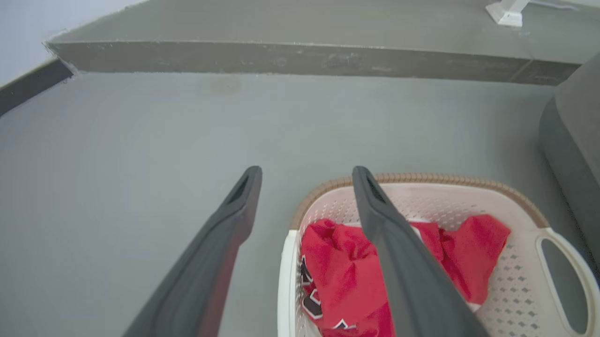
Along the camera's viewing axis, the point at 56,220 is 336 mm out.
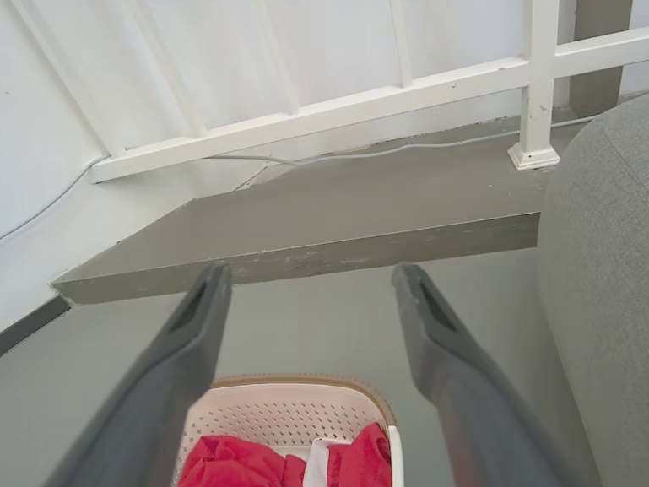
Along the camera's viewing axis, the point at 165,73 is 684 mm out.
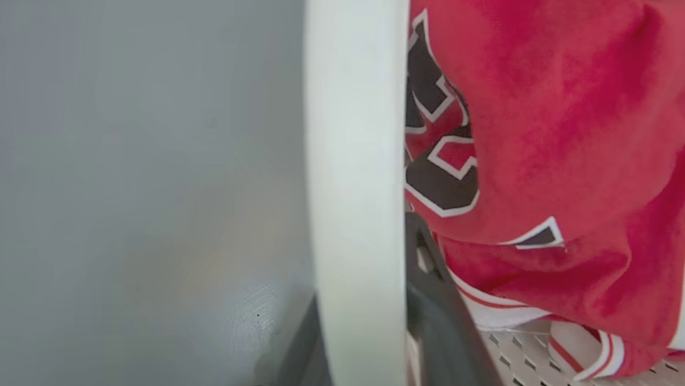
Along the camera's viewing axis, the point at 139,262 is 356 mm out.
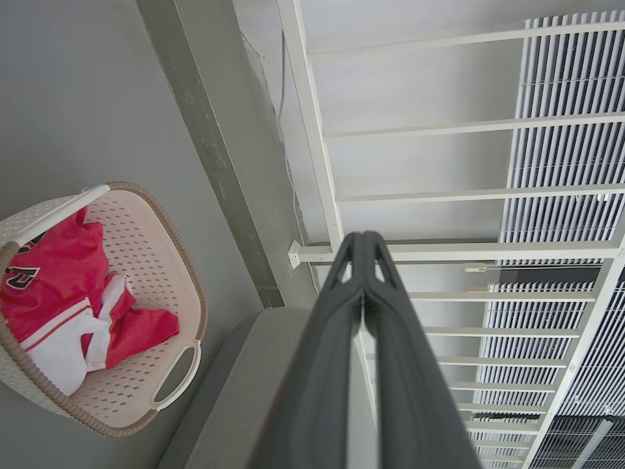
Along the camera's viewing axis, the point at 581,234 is 815 mm out.
